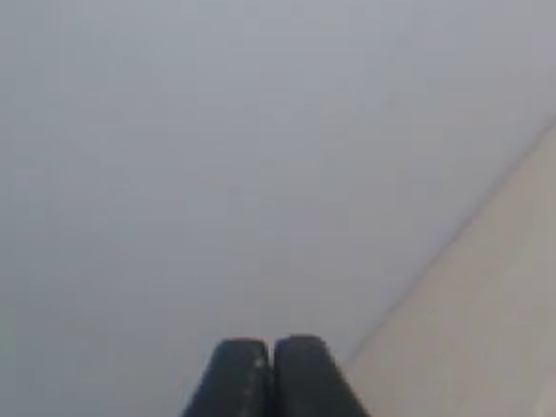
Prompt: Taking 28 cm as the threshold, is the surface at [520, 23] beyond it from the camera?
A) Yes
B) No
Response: A)

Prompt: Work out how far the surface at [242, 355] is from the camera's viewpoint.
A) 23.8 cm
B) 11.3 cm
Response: B)

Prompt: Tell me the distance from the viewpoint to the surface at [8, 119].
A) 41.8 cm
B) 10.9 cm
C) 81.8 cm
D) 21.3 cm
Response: C)

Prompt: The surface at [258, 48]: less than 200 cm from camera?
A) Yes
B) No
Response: A)

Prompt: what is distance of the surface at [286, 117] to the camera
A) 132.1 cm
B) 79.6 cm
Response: B)

